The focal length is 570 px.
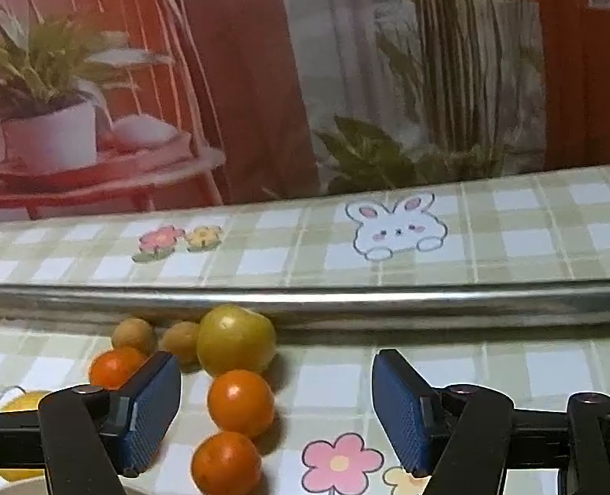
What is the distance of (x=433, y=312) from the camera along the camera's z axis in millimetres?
347

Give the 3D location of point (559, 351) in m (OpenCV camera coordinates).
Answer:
(0.154, 0.064, 0.324)

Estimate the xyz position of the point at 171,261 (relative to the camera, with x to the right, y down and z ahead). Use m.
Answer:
(-0.114, 0.012, 0.489)

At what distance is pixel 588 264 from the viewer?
15.03 inches

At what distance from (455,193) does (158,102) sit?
15.86 inches

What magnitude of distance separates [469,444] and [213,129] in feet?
2.24

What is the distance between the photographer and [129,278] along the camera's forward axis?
18.74 inches

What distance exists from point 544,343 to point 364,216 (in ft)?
0.68

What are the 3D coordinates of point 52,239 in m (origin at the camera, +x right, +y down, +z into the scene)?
(-0.264, -0.007, 0.569)

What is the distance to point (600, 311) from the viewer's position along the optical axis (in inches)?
12.56

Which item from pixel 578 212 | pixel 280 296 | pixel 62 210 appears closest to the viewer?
pixel 280 296

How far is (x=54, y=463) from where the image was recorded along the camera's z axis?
0.231ft

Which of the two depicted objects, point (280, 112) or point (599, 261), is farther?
point (280, 112)

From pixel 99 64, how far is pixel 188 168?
0.18 m

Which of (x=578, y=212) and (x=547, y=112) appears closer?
(x=578, y=212)

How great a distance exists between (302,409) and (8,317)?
11.02 inches

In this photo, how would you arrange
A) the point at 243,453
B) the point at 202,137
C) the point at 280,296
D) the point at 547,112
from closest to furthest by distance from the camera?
the point at 243,453 → the point at 280,296 → the point at 547,112 → the point at 202,137

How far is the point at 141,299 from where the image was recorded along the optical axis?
15.91 inches

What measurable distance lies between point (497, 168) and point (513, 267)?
34.9 cm

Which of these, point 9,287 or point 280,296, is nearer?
point 280,296

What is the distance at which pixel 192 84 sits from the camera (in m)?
0.69

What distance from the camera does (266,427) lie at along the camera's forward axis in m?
0.31

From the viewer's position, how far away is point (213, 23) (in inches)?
25.29
